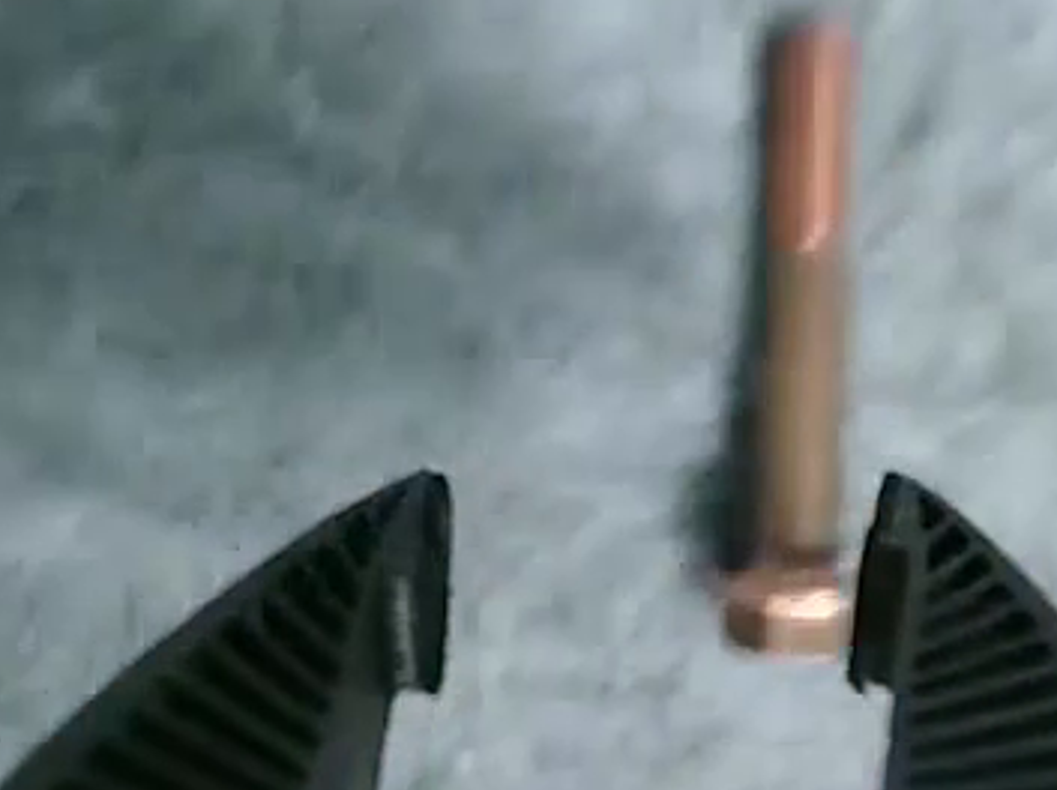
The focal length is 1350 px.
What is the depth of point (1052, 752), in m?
0.09
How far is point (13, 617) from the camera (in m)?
0.15
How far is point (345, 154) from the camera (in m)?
0.16
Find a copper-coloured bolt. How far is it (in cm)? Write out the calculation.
Position in the image: (803, 324)
Opposite edges: (785, 654), (792, 31)
Size in pixels = sqrt((792 - 785)^2 + (654 - 31)^2) = 623 px
Actual size ≈ 7.2 cm
Distance = focal length * actual size / size in pixels = 1350 * 7.2 / 623 = 15.6 cm
